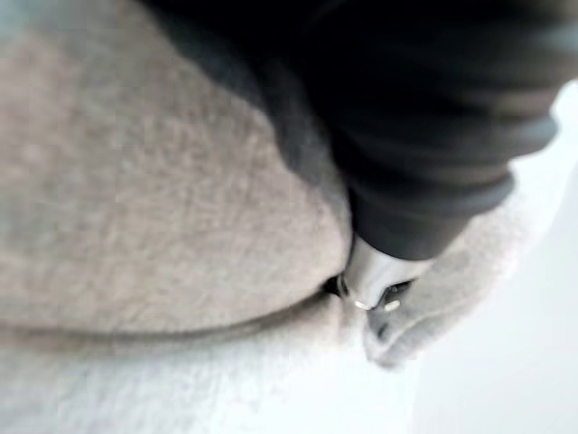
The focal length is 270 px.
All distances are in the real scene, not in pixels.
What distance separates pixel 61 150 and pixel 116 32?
2.2 centimetres

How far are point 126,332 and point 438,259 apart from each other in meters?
0.09

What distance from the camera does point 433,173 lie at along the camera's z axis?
0.199ft

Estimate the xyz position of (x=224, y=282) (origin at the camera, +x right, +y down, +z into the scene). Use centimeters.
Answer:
(-1.9, 1.5, 7.0)

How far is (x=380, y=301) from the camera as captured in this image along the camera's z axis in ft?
0.31

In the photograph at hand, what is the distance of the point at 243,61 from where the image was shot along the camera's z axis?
6.1cm

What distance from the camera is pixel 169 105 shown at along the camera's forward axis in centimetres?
5.3

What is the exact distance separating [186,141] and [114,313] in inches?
1.64

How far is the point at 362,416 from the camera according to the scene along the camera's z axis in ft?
0.36

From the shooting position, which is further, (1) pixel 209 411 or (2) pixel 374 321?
(2) pixel 374 321

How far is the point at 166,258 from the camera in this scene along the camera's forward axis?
6.1cm

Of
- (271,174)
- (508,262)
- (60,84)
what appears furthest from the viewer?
(508,262)

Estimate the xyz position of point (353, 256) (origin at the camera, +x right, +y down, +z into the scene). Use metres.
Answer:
(0.017, 0.009, 0.081)

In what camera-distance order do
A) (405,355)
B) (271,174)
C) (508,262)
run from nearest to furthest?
(271,174)
(508,262)
(405,355)

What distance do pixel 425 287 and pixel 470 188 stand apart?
0.04 meters

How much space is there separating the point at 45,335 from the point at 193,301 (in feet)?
0.10

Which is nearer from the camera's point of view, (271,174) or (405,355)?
(271,174)

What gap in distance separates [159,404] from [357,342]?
6.9 cm

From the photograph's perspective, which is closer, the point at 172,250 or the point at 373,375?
the point at 172,250

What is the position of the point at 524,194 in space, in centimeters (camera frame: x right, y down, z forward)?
(6.8, -0.9, 8.2)

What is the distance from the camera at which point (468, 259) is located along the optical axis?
0.290 ft

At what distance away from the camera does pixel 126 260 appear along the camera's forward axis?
2.28 inches

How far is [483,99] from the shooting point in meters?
0.05
